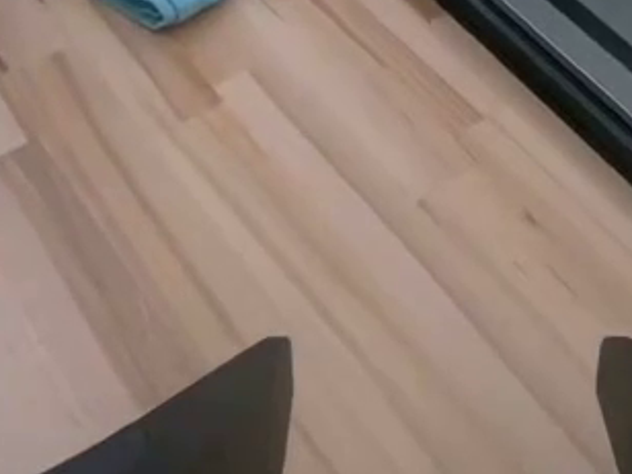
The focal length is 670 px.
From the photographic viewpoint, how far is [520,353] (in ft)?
1.016

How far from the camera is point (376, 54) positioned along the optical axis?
40.1cm

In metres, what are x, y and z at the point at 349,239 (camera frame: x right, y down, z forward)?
(0.018, 0.001, 0.338)

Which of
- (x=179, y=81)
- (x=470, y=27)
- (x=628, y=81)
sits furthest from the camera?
(x=628, y=81)

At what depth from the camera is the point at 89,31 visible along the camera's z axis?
1.318ft

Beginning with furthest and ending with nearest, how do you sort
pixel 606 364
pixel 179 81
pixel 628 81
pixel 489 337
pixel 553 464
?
pixel 628 81 → pixel 179 81 → pixel 489 337 → pixel 553 464 → pixel 606 364

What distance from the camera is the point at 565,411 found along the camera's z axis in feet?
0.970

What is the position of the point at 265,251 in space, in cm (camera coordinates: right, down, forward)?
(-2.4, 0.7, 33.4)

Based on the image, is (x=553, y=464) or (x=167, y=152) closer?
(x=553, y=464)

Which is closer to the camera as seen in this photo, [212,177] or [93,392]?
[93,392]

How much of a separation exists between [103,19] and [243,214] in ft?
0.519

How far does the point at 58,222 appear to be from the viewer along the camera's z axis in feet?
1.113

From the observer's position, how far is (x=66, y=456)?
28.5 centimetres

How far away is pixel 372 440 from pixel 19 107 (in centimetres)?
25.4

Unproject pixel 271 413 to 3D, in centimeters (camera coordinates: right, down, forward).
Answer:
(-0.6, 2.4, 9.2)

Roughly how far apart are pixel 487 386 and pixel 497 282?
2.17 inches

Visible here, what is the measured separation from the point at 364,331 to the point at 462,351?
0.157 ft

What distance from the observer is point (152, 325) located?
0.314 metres

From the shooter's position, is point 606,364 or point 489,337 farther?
point 489,337

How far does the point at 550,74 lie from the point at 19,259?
0.301m

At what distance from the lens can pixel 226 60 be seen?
0.395 metres

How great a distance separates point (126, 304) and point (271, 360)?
237mm

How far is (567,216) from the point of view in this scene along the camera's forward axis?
1.143 feet
